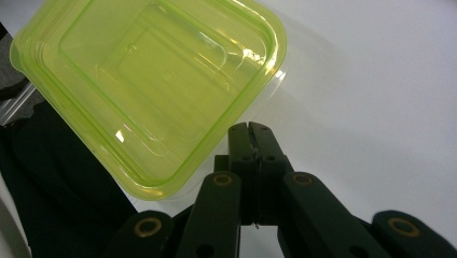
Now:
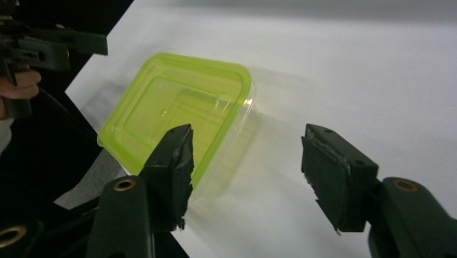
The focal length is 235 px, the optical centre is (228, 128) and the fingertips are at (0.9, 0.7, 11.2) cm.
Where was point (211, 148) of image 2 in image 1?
[215, 128]
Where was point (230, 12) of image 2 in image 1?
out of view
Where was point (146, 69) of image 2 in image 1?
out of view
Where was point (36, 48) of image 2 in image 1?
out of view
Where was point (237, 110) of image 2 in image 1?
[263, 83]
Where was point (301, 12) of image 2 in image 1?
out of view
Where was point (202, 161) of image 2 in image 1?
[199, 145]
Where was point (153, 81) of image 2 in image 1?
out of view
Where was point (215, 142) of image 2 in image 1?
[222, 120]
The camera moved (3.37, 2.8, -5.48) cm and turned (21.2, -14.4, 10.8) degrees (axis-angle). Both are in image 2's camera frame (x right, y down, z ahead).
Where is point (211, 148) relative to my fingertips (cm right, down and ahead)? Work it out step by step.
Match in image 1: (215, 128)
Lens distortion: small
Corrected for the turn = (215, 128) rotated by (-21.2, 14.4, -10.8) degrees = (285, 217)
Shift in x = 285 − 211 = 74 px
Pixels from centre = 285 − 228 = 57 px
Depth = (focal length × move right − pixels from centre × move ahead) / shift = (235 × 3.37 − 57 × (-5.48)) / 74 = (791.95 − (-312.36)) / 74 = 1104.31 / 74 = 14.9 cm
Right of the camera = (x − centre x) × depth / focal length = (211 − 228) × 14.9 / 235 = -1.1 cm
Down from the camera = (y − centre y) × depth / focal length = (148 − 128) × 14.9 / 235 = 1.3 cm
Offset = (right, down, depth) − fingertips = (-1.1, 1.3, 14.9) − (0.9, 0.7, 11.2) = (-2.0, 0.6, 3.7) cm
Would the fingertips close on that exact spot? no
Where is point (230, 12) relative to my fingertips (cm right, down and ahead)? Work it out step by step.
Match in image 1: out of view, so can't triangulate
Depth ≈ 29.4 cm
Right of the camera ≈ 0.3 cm
Down from the camera ≈ -14.7 cm
Offset = (right, down, depth) − fingertips = (0.3, -14.7, 29.4) − (0.9, 0.7, 11.2) = (-0.6, -15.4, 18.2) cm
Would the fingertips close on that exact spot? no
